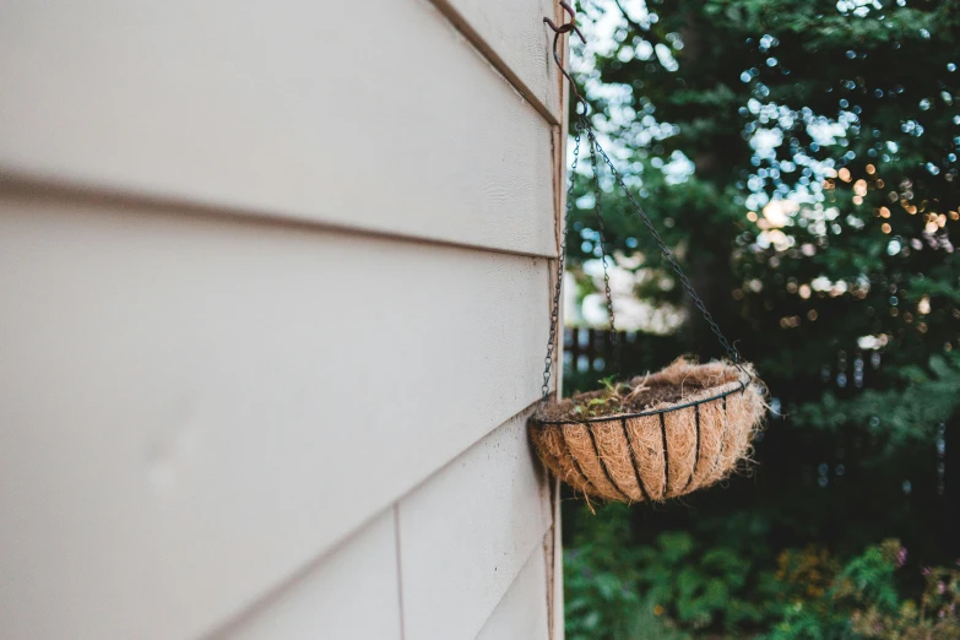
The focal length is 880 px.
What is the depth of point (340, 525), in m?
0.732
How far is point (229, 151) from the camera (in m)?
0.635
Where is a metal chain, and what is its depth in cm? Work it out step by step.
Pixel: (560, 274)
Endpoints: (541, 406), (580, 121)
Apparent size = √((580 - 541)² + (406 - 121)²) = 288 px
Actual size ≈ 42.9 cm
Distance from the camera = focal length × actual size / apparent size = 880 × 42.9 / 288 = 131.1 cm
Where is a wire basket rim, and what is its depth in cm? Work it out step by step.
Pixel: (646, 413)
Endpoints: (536, 426), (749, 384)
Apparent size = √((749 - 536)² + (426 - 384)²) = 217 px
Actual size ≈ 29.0 cm
Distance from the camera = focal length × actual size / apparent size = 880 × 29.0 / 217 = 117.6 cm
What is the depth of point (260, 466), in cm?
66.3
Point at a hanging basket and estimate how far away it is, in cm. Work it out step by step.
Pixel: (652, 432)
Endpoints: (540, 456), (765, 407)
Apparent size = √((765 - 540)² + (456 - 407)²) = 230 px
Actual size ≈ 30.1 cm
Distance from the camera = focal length × actual size / apparent size = 880 × 30.1 / 230 = 115.2 cm
